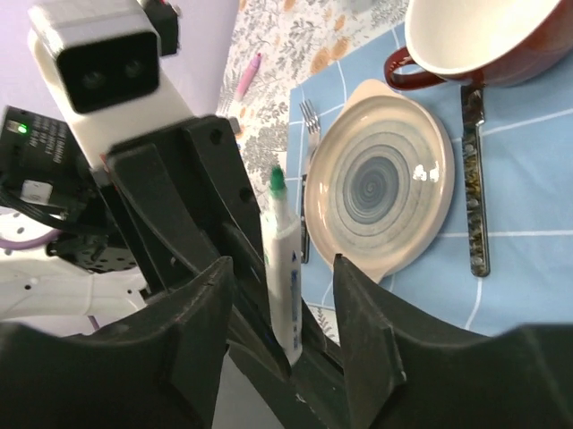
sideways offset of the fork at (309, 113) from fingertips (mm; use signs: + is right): +30
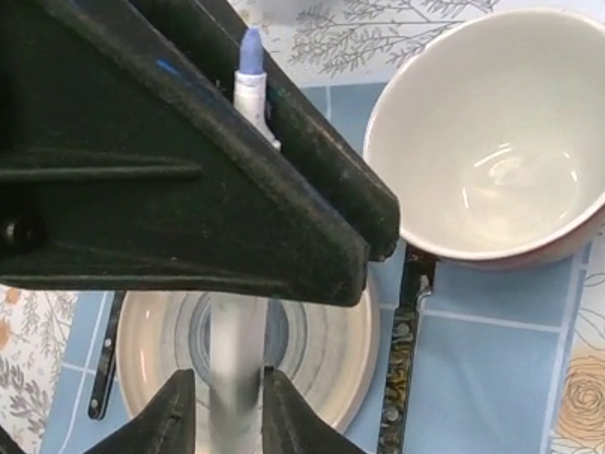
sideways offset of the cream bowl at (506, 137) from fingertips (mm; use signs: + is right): +138
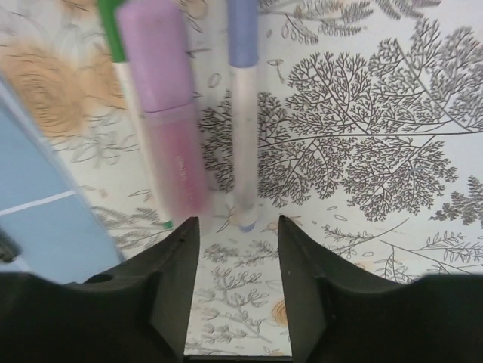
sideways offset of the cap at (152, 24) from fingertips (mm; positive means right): -32
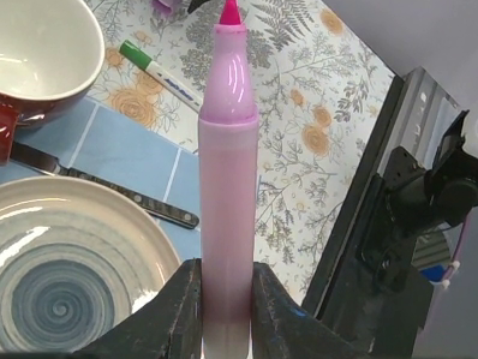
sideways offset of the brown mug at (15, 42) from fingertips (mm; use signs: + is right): -166
